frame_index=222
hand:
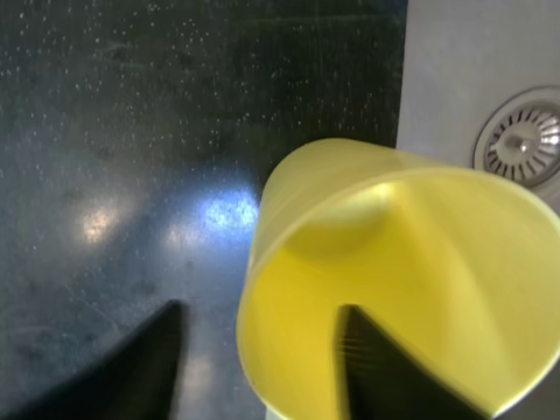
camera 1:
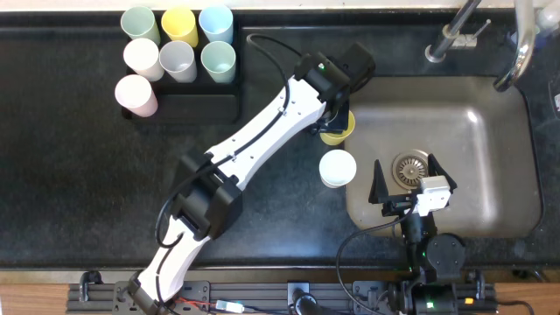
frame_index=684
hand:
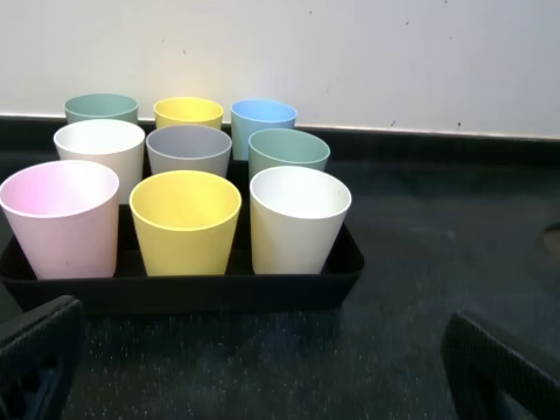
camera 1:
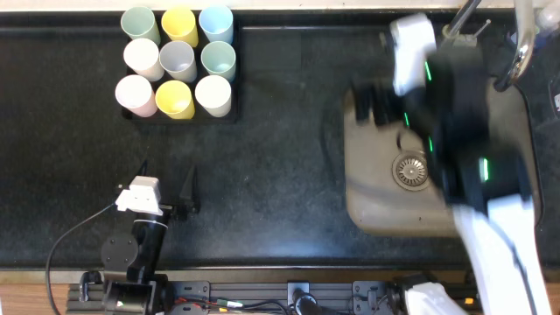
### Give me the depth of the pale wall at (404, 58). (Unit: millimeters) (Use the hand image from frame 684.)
~503 mm

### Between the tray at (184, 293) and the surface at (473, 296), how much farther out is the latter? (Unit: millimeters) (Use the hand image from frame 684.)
~84 mm

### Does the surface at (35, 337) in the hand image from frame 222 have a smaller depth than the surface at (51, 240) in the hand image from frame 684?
yes

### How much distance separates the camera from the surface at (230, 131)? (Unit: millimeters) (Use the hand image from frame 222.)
~149 mm

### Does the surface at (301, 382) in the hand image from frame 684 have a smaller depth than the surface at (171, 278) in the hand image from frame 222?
no

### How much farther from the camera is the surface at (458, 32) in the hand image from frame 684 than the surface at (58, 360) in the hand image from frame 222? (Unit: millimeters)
336 mm

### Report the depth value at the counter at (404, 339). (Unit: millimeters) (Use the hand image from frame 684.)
~296 mm

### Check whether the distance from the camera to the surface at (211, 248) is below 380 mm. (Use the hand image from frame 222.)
yes

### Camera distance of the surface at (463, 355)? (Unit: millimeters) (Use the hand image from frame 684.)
~92 mm

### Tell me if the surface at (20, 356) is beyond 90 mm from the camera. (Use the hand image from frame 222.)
yes

